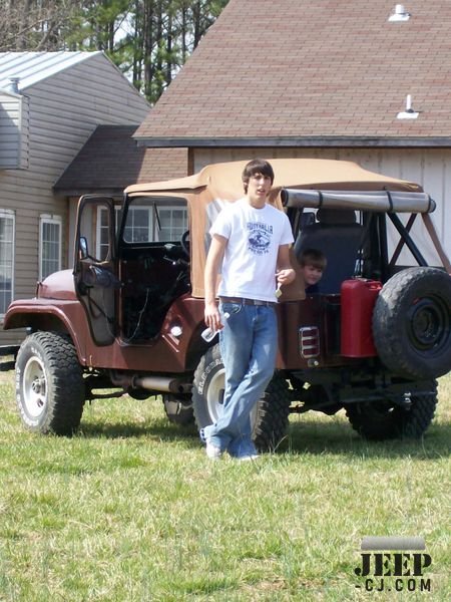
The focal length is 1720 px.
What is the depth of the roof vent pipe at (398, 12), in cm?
2711.3
